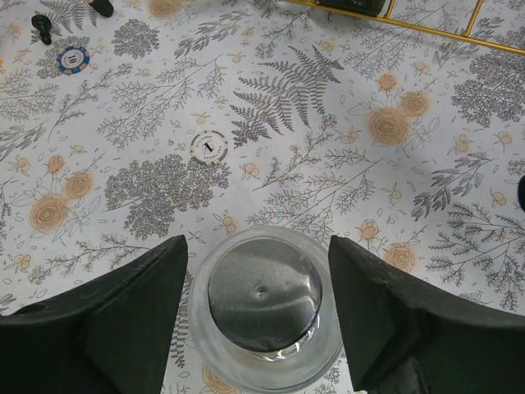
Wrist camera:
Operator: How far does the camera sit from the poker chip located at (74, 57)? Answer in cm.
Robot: Approximately 42.1 centimeters.
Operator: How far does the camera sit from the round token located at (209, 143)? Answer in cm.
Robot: Approximately 37.3 centimeters.
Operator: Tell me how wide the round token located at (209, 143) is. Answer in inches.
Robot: Approximately 1.6 inches.
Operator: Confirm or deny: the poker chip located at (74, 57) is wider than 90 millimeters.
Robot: No.
